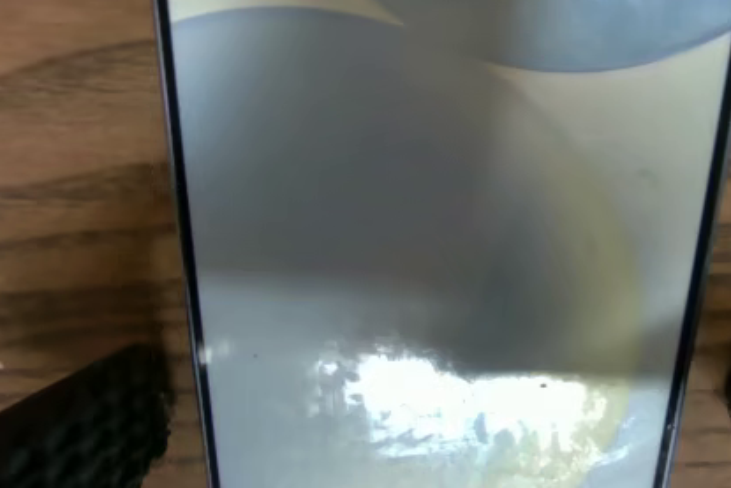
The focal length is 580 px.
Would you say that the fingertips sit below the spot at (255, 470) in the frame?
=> No.
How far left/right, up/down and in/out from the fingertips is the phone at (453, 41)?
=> Looks like 4 mm right, 54 mm up and 5 mm forward.
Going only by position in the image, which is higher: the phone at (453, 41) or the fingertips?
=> In the image, the phone at (453, 41) appears higher than the fingertips.
